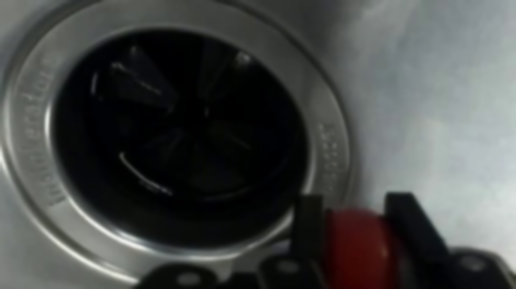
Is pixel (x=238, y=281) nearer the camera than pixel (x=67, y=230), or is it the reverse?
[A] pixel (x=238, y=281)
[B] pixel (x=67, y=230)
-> A
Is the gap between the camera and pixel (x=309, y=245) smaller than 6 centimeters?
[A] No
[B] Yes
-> A
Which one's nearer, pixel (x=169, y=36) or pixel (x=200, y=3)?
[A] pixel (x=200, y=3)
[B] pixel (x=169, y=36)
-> A
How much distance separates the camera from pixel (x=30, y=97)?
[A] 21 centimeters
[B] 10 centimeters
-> A
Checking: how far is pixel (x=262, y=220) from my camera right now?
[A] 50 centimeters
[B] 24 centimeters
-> B
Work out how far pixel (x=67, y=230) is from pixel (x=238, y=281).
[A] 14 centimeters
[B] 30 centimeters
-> A
